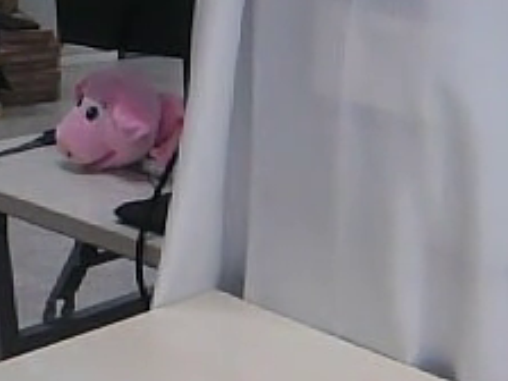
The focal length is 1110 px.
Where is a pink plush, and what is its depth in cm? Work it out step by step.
Pixel: (119, 123)
Opposite edges: (102, 168), (144, 80)
Apparent size = √((144 − 102)² + (168 − 80)²) = 98 px
True size ≈ 11.2 cm
Distance from the camera = focal length × true size / apparent size = 1110 × 11.2 / 98 = 126.9 cm
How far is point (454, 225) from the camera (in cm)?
86.8
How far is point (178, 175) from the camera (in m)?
0.969
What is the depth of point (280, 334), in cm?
98.2
